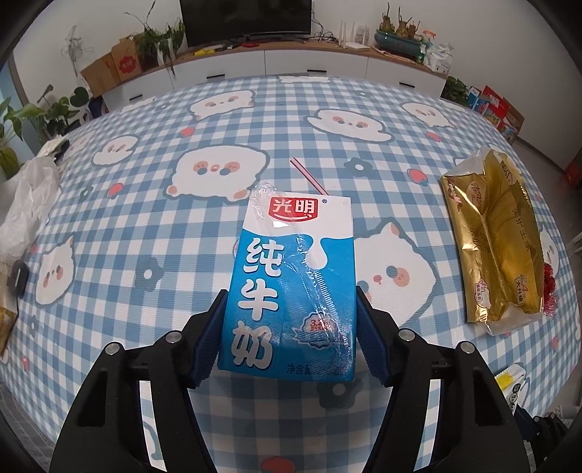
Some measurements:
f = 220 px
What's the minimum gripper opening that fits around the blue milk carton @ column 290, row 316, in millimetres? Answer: about 62 millimetres
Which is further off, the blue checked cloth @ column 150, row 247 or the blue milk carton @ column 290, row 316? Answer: the blue checked cloth
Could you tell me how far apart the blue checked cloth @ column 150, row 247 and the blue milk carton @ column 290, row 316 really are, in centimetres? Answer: about 13.9 centimetres
